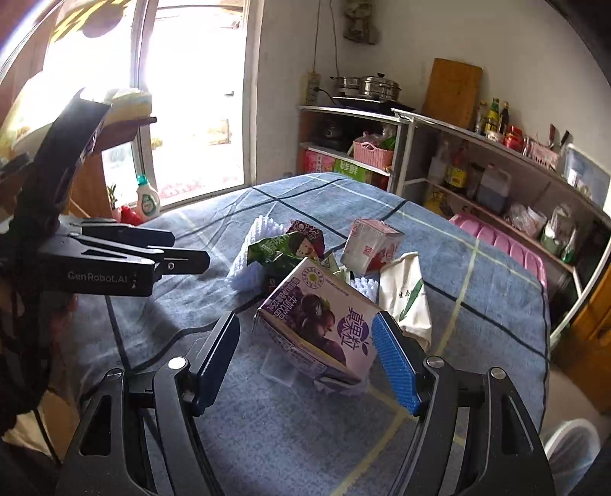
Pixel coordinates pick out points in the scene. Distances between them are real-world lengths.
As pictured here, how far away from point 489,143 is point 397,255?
28.37 inches

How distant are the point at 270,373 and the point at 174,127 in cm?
138.0

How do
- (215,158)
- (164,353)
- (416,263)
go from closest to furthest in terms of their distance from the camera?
(164,353) → (416,263) → (215,158)

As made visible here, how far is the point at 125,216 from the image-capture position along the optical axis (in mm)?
880

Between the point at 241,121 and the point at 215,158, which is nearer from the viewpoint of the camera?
the point at 241,121

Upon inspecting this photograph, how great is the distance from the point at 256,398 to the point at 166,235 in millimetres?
166

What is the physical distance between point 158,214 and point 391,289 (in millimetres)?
1280

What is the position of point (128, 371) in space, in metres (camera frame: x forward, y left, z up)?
(0.140, 0.149, -0.097)

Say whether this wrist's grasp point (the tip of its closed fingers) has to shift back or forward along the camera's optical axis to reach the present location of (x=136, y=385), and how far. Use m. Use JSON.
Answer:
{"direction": "back", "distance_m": 0.072}

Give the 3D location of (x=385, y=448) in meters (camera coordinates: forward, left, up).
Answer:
(0.116, -0.057, -0.134)

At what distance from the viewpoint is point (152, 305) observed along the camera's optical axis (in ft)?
0.644

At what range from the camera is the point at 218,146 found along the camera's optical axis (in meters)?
1.288

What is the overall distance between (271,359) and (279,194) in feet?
1.079

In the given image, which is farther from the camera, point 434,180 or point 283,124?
point 283,124

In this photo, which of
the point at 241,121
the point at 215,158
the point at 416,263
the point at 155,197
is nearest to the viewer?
the point at 416,263

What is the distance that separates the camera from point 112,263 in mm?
86

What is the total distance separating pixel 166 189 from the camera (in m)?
1.201

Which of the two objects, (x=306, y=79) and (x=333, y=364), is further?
(x=306, y=79)

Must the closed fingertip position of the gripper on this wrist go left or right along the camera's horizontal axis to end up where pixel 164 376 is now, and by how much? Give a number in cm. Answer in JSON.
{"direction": "left", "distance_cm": 4.7}

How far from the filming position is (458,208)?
1.064m

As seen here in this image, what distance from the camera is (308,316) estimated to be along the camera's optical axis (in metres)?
0.130

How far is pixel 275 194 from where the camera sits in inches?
17.23

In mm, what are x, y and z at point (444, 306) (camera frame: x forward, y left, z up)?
(227, -158, -56)

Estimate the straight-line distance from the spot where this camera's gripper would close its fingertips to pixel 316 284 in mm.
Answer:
24

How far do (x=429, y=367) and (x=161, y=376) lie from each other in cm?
9.1

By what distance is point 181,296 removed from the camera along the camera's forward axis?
0.218 metres

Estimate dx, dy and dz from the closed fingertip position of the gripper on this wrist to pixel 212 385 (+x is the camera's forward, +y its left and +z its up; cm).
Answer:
(-5.7, 3.4, -1.0)
